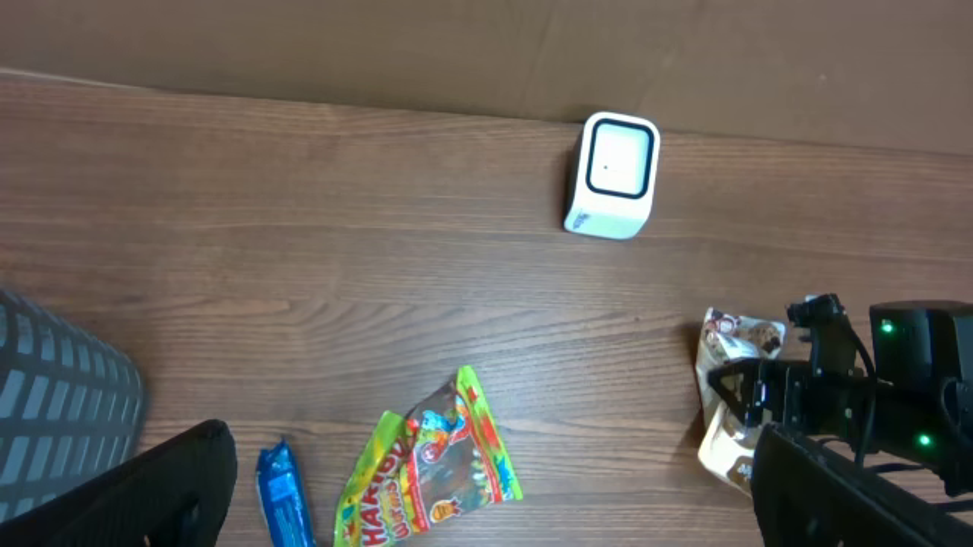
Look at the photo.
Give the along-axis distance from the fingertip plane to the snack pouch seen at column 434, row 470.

25.1cm ahead.

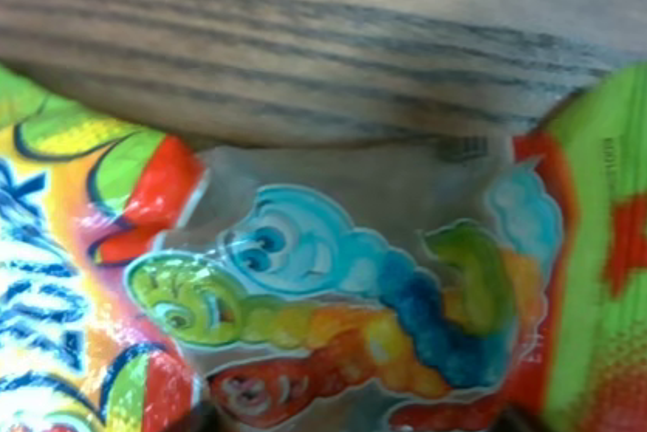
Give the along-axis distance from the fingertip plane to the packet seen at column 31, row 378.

0.6cm ahead.

